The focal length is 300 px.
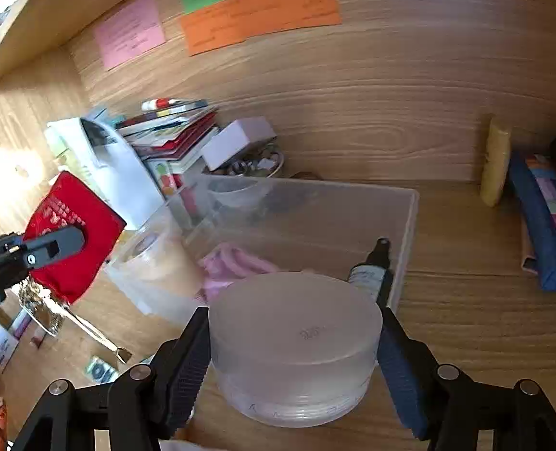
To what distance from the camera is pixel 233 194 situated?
0.346 m

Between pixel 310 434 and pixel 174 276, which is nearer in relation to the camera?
pixel 310 434

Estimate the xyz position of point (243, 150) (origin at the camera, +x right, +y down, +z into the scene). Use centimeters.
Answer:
(-4.2, -9.0, 34.8)

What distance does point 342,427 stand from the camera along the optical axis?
171mm

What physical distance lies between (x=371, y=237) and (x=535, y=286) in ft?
0.588

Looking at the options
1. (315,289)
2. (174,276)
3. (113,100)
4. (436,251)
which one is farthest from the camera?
(113,100)

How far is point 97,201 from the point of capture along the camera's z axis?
164 mm

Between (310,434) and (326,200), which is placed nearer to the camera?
(310,434)

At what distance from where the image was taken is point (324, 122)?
359 millimetres

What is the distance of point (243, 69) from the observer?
0.344 m

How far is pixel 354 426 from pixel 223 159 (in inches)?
12.40

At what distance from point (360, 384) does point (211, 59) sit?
1.304ft

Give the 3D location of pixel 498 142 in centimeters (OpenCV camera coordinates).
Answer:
(22.9, -9.1, 24.0)

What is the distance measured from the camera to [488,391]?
0.193ft

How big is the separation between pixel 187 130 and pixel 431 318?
330 mm

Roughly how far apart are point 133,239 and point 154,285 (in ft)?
0.199

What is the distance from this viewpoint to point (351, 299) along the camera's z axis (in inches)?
4.35

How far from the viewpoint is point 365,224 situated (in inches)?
10.94

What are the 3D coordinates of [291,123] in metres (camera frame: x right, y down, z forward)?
(0.017, -0.135, 0.377)

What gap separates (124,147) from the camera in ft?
0.997

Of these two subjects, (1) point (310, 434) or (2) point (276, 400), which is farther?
(1) point (310, 434)

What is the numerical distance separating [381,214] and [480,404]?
217mm

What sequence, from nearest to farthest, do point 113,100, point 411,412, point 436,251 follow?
point 411,412 < point 436,251 < point 113,100
